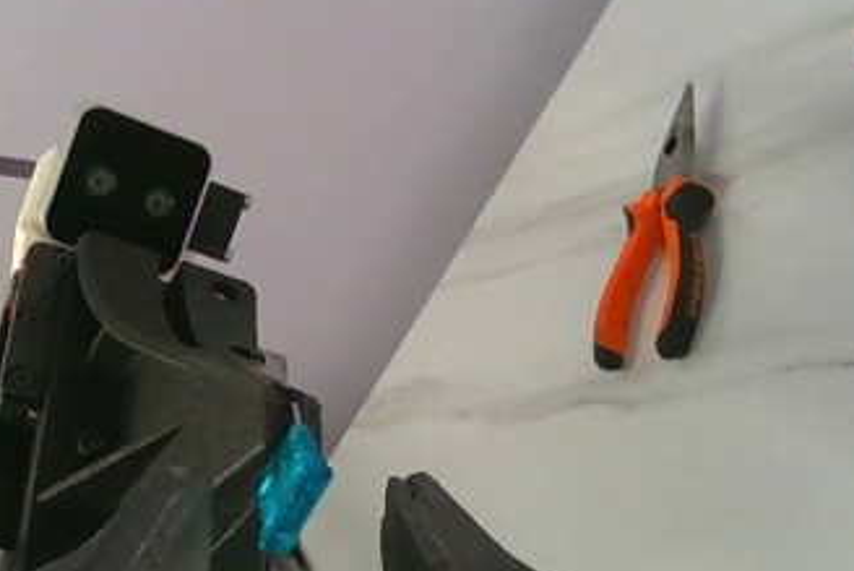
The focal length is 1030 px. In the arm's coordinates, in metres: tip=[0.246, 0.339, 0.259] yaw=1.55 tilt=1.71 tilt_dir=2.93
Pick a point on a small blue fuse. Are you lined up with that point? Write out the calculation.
Small blue fuse: pixel (298, 473)
Spot straight below the gripper: below the picture
Offset right in the picture ≈ -0.007 m
Offset up in the picture ≈ 0.016 m
Picture right, in the arm's axes = (cos(yaw), sin(yaw)) = (cos(1.55), sin(1.55)) = (0.021, 1.000)
Picture up, in the arm's axes = (-sin(yaw), cos(yaw)) = (-1.000, 0.021)
Move = offset right × picture right + offset up × picture up = -0.007 × (0.021, 1.000) + 0.016 × (-1.000, 0.021) = (-0.016, -0.007) m
Target = tip + move = (0.246, 0.339) + (-0.016, -0.007) = (0.230, 0.332) m
Distance to move = √((-0.016)² + (-0.007)²) = 0.017 m
Lined up (within 0.02 m)? 0.017 < 0.02, so yes
